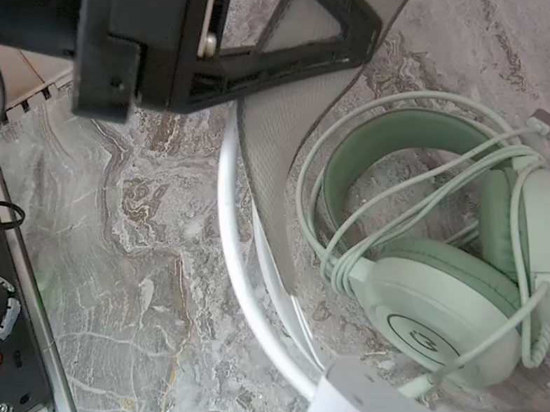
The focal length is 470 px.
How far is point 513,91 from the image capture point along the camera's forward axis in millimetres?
450

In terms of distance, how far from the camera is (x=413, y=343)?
0.319 metres

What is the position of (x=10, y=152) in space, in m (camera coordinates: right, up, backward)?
(-0.302, 0.056, -0.521)

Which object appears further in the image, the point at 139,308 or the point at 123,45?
the point at 139,308

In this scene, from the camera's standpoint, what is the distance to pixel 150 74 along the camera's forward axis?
5.21 inches

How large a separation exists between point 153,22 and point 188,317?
31.0 centimetres

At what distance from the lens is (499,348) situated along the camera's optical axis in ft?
0.861

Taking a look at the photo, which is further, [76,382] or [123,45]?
[76,382]

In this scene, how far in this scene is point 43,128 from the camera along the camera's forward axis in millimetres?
531

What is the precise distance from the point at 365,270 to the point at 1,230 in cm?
36.6

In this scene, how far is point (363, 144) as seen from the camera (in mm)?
403

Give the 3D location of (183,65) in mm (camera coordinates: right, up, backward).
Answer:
(-27, 37, -135)

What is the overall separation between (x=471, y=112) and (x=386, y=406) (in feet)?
1.173

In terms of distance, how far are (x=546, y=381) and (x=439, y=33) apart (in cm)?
32.7

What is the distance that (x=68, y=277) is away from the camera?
0.426m

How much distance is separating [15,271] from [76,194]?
0.092 m

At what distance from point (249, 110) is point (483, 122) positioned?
1.100 feet

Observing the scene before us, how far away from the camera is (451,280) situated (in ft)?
0.874

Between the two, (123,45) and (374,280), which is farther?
(374,280)

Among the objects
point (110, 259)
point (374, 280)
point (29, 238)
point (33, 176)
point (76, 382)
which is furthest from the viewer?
point (33, 176)

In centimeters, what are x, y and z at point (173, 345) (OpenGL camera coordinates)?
(-8.5, -10.9, -37.7)

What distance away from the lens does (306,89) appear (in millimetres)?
179

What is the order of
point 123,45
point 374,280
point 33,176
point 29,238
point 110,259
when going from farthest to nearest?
point 33,176 > point 29,238 > point 110,259 > point 374,280 > point 123,45
